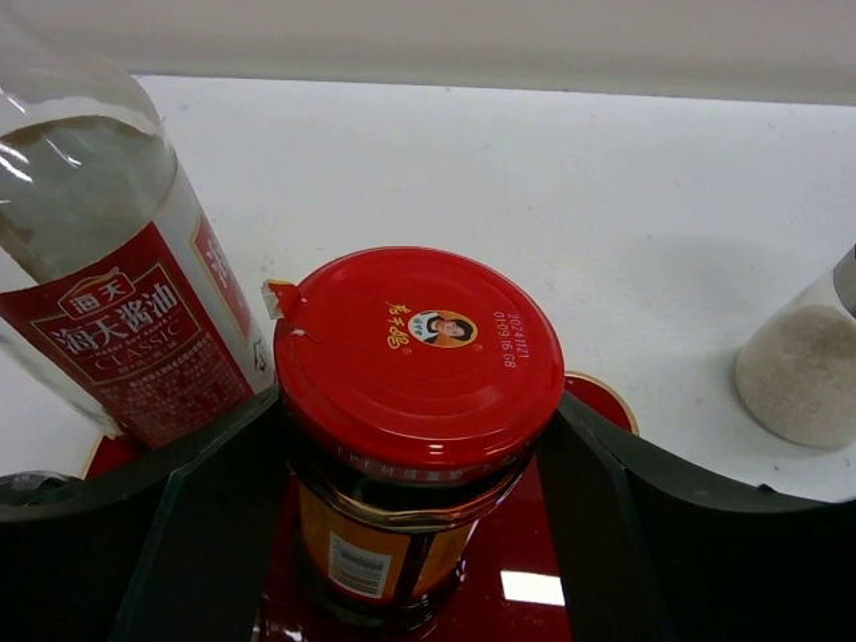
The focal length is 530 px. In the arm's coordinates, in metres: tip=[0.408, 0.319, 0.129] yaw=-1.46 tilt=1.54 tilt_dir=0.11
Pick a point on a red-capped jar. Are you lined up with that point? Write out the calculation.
Red-capped jar: pixel (420, 368)
Spot straight below the gripper: (412, 393)
Error right in the image ≈ 0.004 m
Error up in the image ≈ -0.018 m (measured parallel to the ground, though from here the point appears above the landing spot)
Image right, in the arm's axes = (cos(yaw), sin(yaw)) = (cos(-1.46), sin(-1.46)) = (0.111, -0.994)
Image up, in the arm's axes = (-sin(yaw), cos(yaw)) = (0.994, 0.111)
Move = error right · image right + error up · image up = 0.004 · (0.111, -0.994) + (-0.018) · (0.994, 0.111) = (-0.017, -0.006) m
Target = tip + move = (0.408, 0.319) + (-0.017, -0.006) = (0.391, 0.313) m
Length of the move = √((-0.017)² + (-0.006)²) = 0.018 m
Lined up (within 0.02 m)? 0.018 < 0.02, so yes
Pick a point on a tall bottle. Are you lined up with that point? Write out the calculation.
Tall bottle: pixel (126, 314)
Spot straight below the gripper: (412, 393)
Error right in the image ≈ -0.067 m
Error up in the image ≈ 0.003 m
Image right, in the arm's axes = (cos(yaw), sin(yaw)) = (cos(-1.46), sin(-1.46)) = (0.111, -0.994)
Image up, in the arm's axes = (-sin(yaw), cos(yaw)) = (0.994, 0.111)
Move = error right · image right + error up · image up = -0.067 · (0.111, -0.994) + 0.003 · (0.994, 0.111) = (-0.004, 0.067) m
Target = tip + move = (0.408, 0.319) + (-0.004, 0.067) = (0.404, 0.386) m
Length of the move = √((-0.004)² + 0.067²) = 0.067 m
Lined up (within 0.02 m)? 0.067 ≥ 0.02, so no
